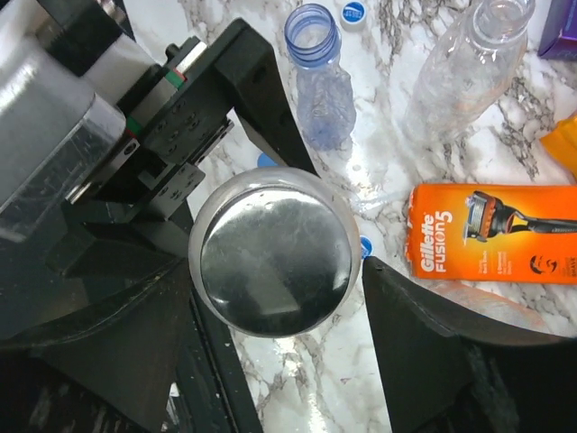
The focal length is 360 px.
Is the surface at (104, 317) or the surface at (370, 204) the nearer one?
The surface at (104, 317)

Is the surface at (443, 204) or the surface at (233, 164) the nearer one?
The surface at (443, 204)

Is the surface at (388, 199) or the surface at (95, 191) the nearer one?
The surface at (95, 191)

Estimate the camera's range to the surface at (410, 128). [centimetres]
37.7 centimeters

